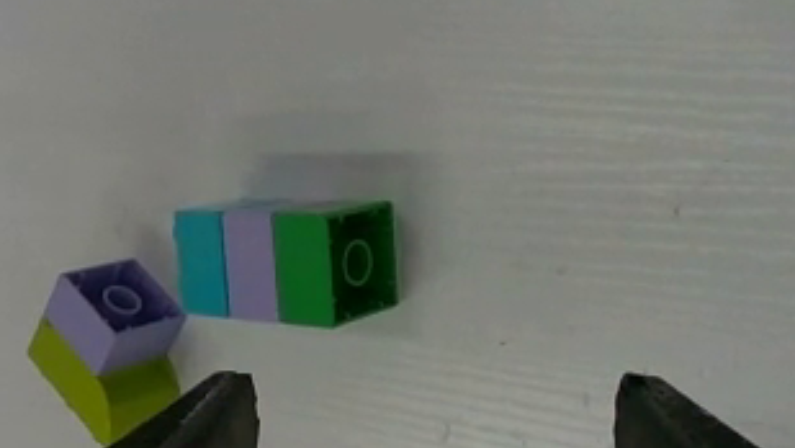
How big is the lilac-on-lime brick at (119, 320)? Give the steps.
Actual size: about 3.8 cm
Endpoints: (78, 271), (151, 358)
Size in pixels = sqrt((151 - 78)^2 + (358 - 271)^2) = 114 px
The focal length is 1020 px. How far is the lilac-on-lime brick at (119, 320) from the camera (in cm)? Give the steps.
Depth = focal length * actual size / size in pixels = 1020 * 3.8 / 114 = 34.0 cm
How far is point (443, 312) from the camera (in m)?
0.291
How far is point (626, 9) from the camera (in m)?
0.248
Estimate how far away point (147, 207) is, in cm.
35.0
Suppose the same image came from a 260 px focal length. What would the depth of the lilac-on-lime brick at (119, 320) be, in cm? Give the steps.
Depth = focal length * actual size / size in pixels = 260 * 3.8 / 114 = 8.7 cm
